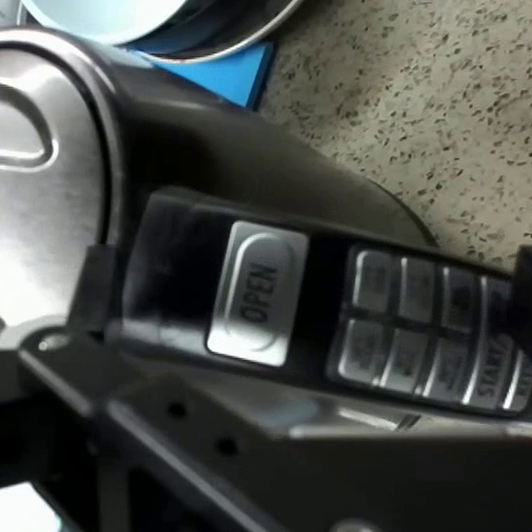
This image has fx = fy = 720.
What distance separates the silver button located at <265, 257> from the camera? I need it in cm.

15.7

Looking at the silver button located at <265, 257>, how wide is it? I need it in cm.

1.7

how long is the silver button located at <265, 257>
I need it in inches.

1.2

